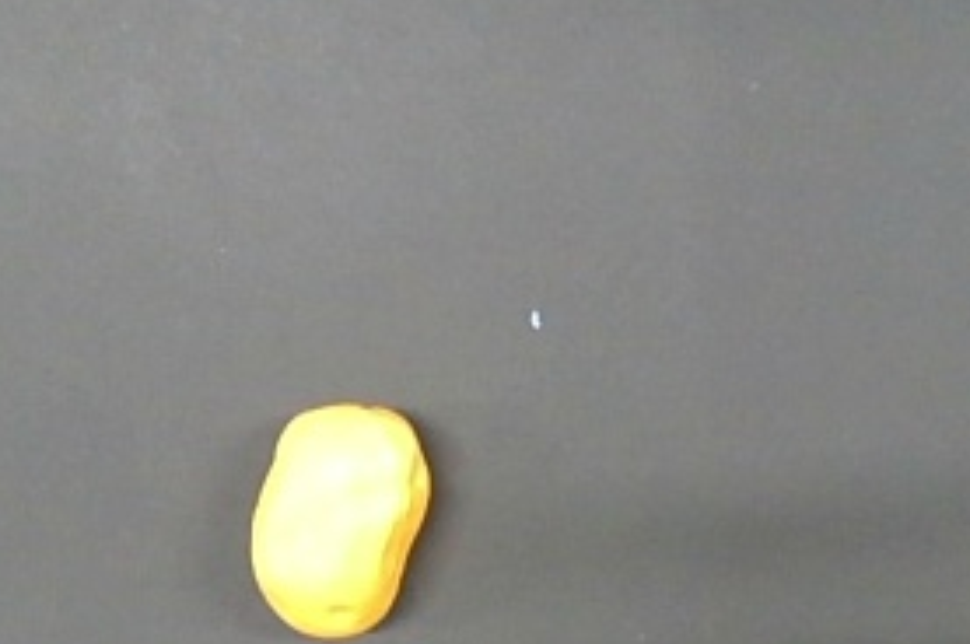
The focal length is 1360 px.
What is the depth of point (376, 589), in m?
0.521
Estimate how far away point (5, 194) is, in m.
0.529
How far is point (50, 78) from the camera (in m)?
0.520
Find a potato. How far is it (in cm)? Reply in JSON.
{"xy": [341, 523], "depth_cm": 50.9}
